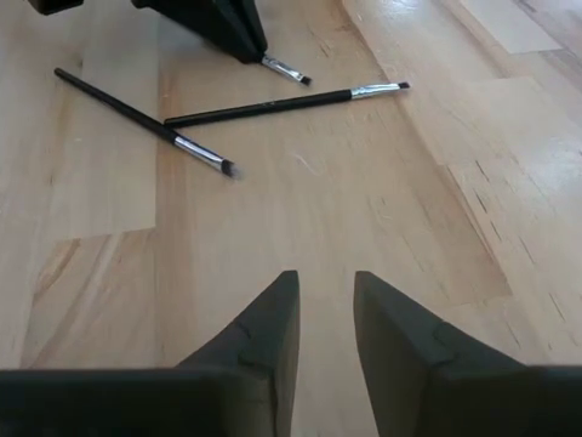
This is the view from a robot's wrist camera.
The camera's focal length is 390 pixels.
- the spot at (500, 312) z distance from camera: 151 millimeters
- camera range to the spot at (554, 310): 152 millimeters
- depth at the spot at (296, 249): 166 millimeters
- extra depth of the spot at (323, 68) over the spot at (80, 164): 54 millimeters
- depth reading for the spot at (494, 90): 236 millimeters
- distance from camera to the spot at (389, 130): 213 millimeters
